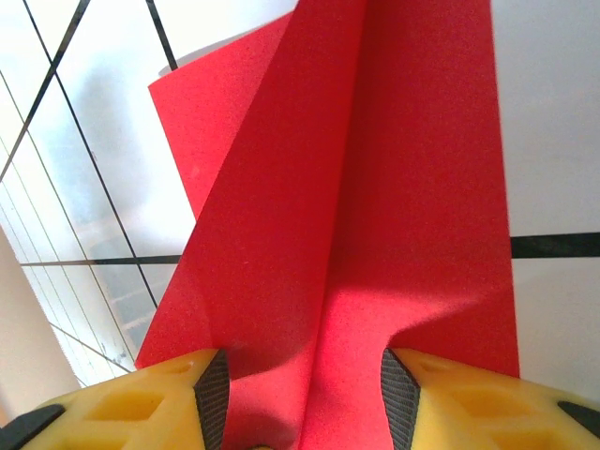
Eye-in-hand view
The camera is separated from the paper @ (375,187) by 7.5 cm.
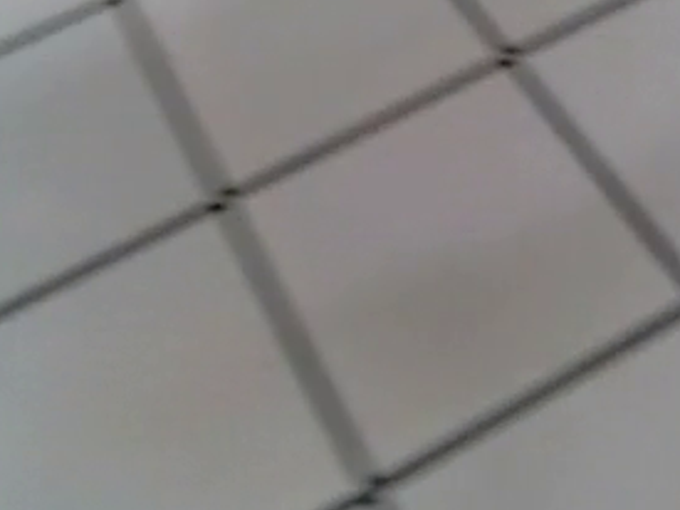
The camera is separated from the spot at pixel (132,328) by 28.5 cm.
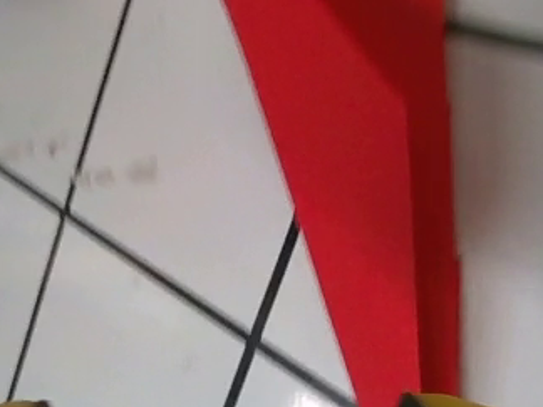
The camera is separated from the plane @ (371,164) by 17.1 cm.
